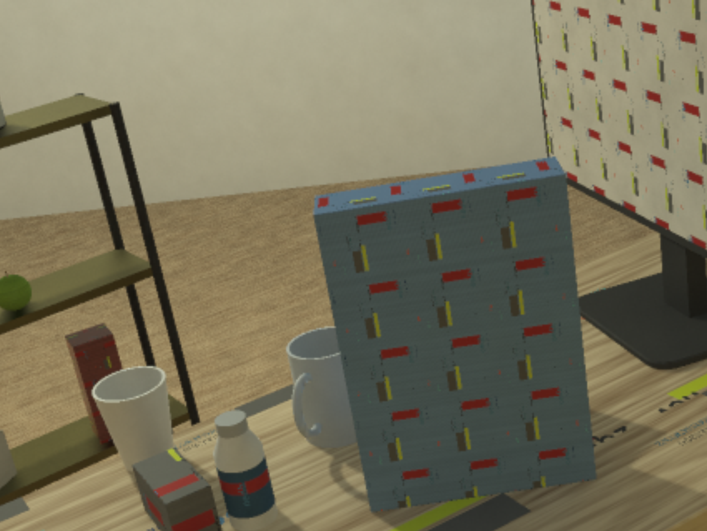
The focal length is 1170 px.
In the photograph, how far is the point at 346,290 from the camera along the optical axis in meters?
1.02

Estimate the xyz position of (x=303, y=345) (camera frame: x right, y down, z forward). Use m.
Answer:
(-0.054, 0.087, 1.262)

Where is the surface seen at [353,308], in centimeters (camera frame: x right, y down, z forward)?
(0.0, 3.8, 103.1)

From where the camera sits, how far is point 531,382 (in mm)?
1059

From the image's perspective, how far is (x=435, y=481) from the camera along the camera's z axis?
1.10m

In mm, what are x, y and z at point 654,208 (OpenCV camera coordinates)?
(346, -65, 1346)

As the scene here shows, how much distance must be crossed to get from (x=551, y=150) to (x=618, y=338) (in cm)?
34.4

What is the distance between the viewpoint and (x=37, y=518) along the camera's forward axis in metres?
1.20

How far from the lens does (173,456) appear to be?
3.808 ft

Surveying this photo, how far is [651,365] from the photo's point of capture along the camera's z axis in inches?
50.26

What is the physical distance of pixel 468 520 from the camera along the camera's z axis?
1.07m

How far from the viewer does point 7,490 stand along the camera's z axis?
2.08 m

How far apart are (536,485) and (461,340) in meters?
0.17

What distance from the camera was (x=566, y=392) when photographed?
1062mm
